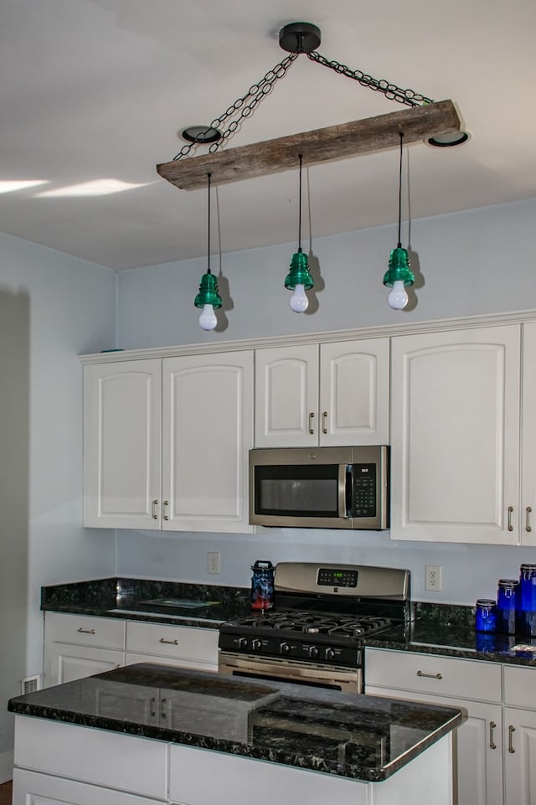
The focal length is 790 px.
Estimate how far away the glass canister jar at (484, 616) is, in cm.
334.0
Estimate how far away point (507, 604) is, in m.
3.314
